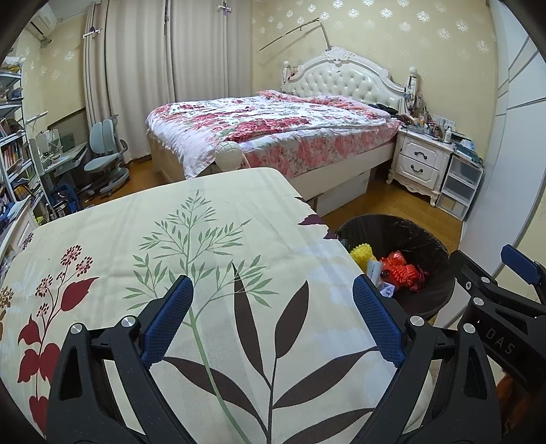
### Guess how far the spot at pixel x=400, y=136 is from the lens. I need it in cm.
147.4

### I want to know how far the spot at pixel x=443, y=187 is from the camera. I need it in cm.
136.6

### What's the distance from my viewpoint to the spot at pixel x=364, y=283 in cm?
9.9

### Estimate depth: the spot at pixel x=296, y=258. I need it in cm.
25.7

### Is the spot at pixel x=256, y=388 nearer to the camera than the spot at pixel x=375, y=260, or the other way round?
spot at pixel x=256, y=388

### At what distance from the camera does the spot at pixel x=267, y=93 appear in cm?
224.2

